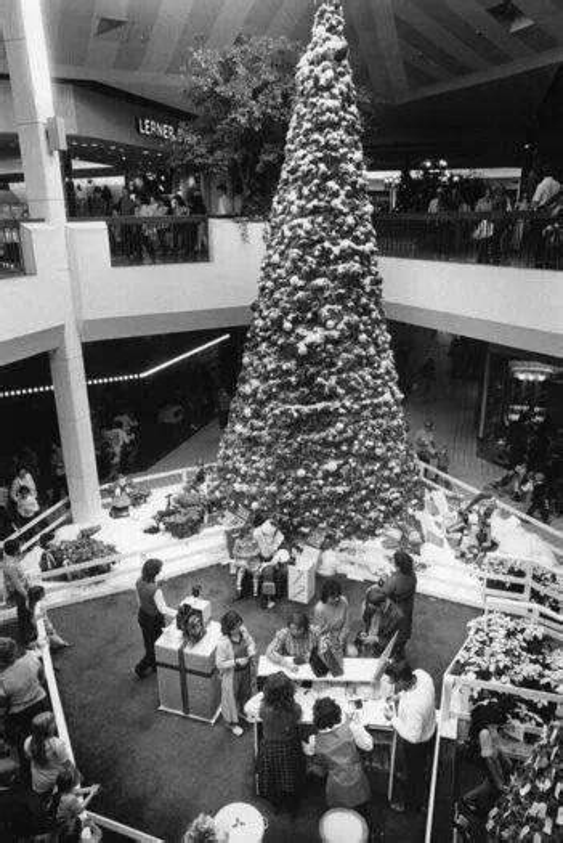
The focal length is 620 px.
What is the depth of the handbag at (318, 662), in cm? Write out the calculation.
Edge pixels: (311, 650), (325, 676)
Actual size ≈ 27.7 cm
Size in pixels = √((325 − 311)² + (676 − 650)²) = 30 px
Depth = focal length × actual size ÷ size in pixels = 620 × 27.7 ÷ 30 = 572.5 cm
